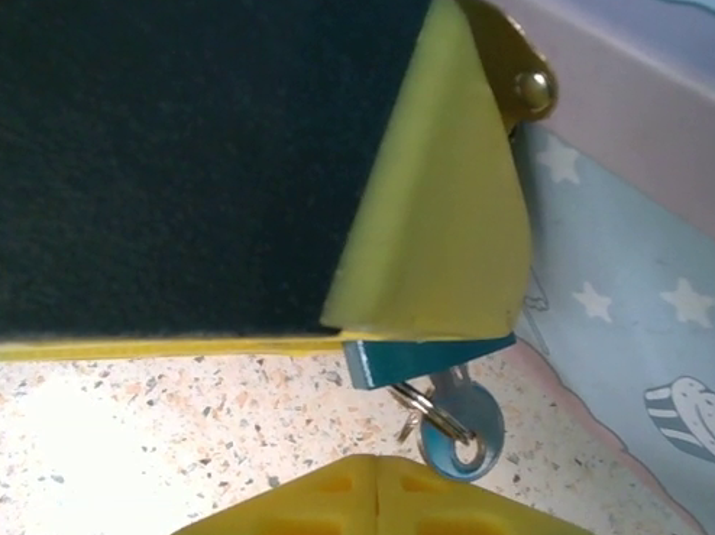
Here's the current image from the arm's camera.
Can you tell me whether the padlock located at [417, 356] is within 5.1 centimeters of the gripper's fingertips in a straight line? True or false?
true
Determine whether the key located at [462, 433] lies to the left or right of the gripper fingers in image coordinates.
right
